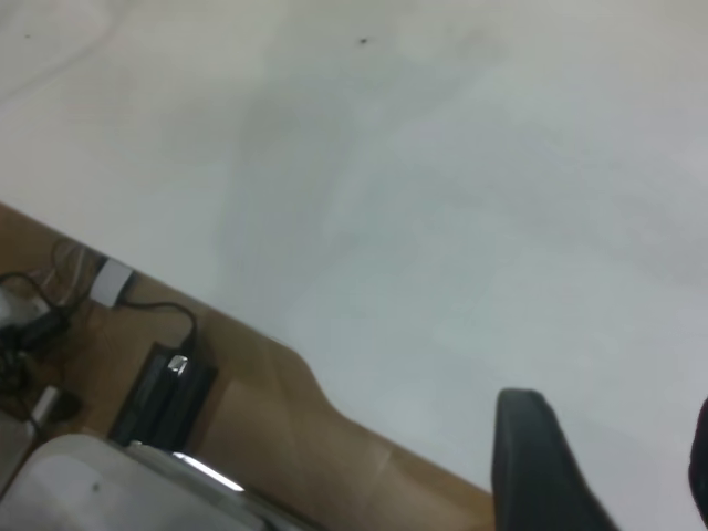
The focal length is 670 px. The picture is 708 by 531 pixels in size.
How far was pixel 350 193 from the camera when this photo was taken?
0.507m

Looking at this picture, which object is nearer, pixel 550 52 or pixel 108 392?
pixel 550 52

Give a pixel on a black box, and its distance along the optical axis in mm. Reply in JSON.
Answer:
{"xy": [166, 392], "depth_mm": 1368}

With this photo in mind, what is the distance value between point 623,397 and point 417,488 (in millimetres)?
928

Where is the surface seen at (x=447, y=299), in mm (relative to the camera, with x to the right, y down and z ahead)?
(70, 20, 473)

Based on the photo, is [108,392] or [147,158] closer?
[147,158]

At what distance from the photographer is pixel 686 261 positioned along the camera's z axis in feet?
1.502

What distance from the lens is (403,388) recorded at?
0.459 m

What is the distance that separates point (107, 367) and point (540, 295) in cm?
120.4

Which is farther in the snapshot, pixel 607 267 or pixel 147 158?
pixel 147 158

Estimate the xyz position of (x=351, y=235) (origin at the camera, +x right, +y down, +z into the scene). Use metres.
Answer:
(0.002, -0.027, 0.497)

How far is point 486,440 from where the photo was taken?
44.2cm

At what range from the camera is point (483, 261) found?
47.7 cm

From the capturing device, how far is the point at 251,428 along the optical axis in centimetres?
137.6

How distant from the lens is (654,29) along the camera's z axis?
512 millimetres

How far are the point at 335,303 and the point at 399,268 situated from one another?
0.174 feet

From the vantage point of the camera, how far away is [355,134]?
52.1 centimetres

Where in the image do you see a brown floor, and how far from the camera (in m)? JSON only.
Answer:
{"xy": [276, 444], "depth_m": 1.360}

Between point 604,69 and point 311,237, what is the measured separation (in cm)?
25.3
